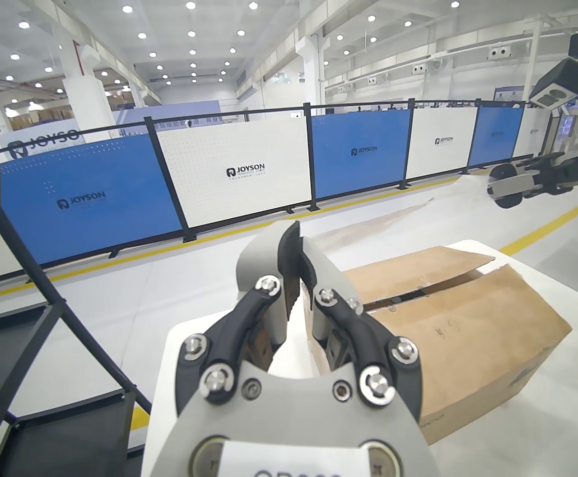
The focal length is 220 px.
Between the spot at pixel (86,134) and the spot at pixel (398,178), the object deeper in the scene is the spot at pixel (398,178).
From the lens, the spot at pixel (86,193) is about 1.8 m away.
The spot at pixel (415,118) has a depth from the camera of 2.6 m.
